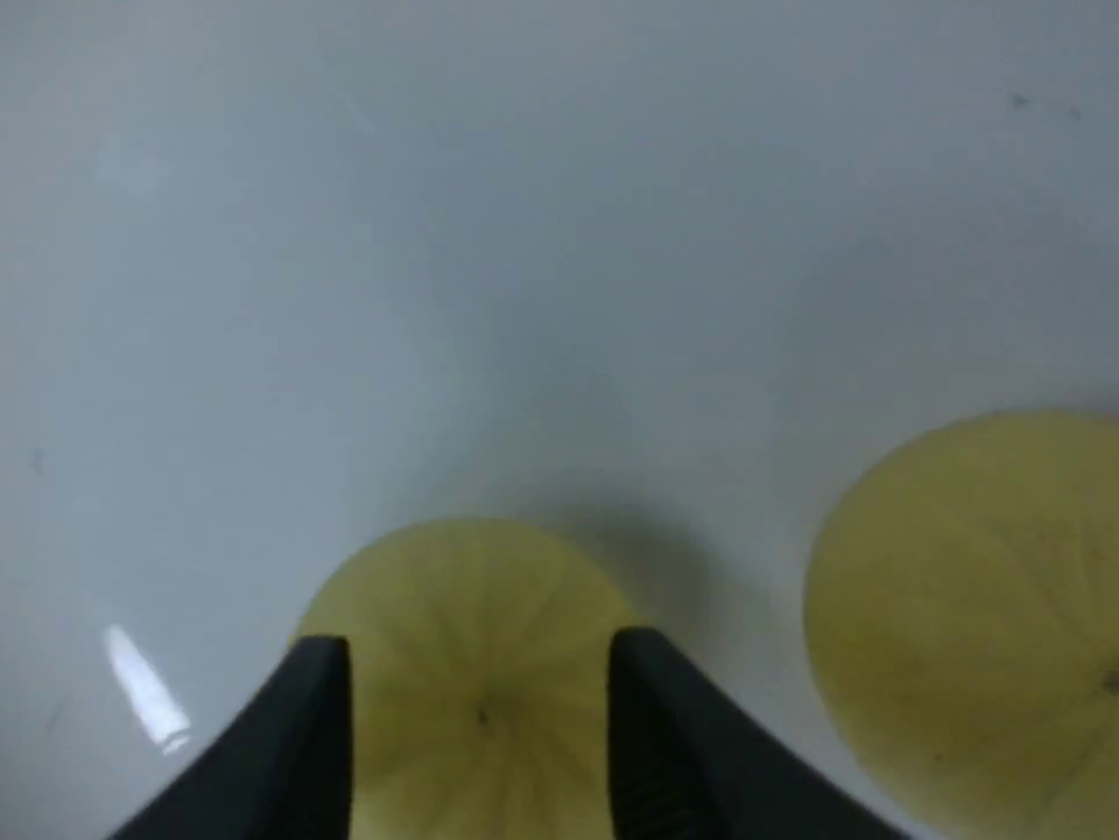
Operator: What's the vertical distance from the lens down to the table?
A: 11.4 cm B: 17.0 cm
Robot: B
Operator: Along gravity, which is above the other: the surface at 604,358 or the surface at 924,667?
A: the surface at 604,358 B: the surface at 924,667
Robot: B
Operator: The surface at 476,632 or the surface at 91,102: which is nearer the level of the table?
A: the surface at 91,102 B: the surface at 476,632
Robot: A
